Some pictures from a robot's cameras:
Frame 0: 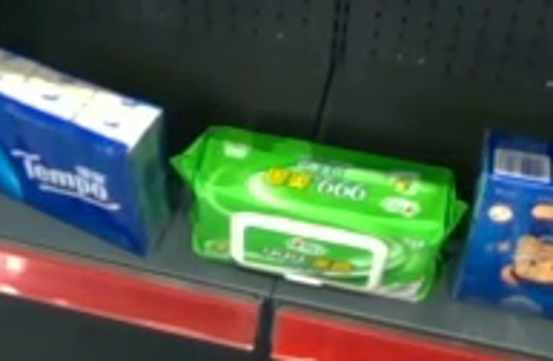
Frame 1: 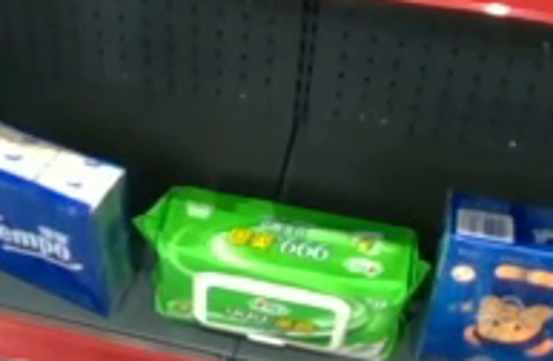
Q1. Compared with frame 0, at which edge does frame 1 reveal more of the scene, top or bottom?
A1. Top.

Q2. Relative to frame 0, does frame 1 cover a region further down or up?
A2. Up.

